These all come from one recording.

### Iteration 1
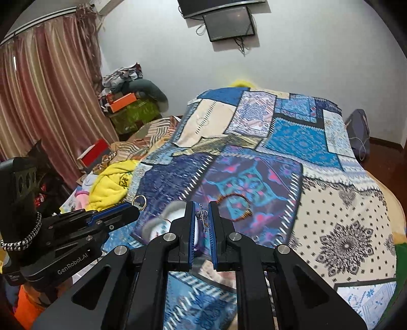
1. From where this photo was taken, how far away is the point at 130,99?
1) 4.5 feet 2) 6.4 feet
1

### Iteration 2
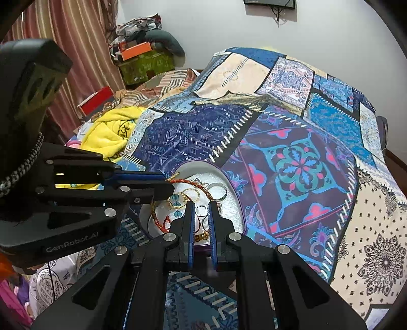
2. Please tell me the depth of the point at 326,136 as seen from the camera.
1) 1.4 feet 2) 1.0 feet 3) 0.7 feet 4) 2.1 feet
3
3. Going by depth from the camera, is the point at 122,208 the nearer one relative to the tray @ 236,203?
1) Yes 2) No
1
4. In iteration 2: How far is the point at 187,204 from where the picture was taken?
0.4 feet
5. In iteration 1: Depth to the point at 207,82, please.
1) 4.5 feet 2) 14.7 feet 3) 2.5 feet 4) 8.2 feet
1
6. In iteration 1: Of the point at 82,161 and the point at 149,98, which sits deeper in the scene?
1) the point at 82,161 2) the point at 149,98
2
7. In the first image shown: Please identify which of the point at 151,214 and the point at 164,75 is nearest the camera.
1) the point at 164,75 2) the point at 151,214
2
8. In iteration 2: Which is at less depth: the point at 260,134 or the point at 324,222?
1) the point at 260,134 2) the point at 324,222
2
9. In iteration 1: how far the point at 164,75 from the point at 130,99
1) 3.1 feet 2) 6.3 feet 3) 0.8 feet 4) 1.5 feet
4
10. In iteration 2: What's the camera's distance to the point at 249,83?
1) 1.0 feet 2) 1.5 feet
2
